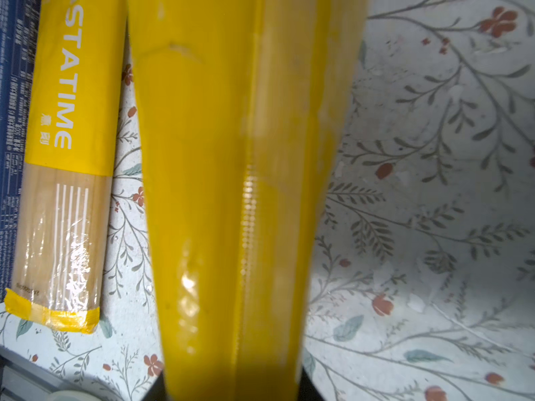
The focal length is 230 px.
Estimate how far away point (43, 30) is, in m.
0.180
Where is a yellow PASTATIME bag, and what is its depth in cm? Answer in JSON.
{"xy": [55, 291], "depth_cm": 18.2}
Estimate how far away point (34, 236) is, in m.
0.184
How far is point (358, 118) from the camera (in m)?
0.145
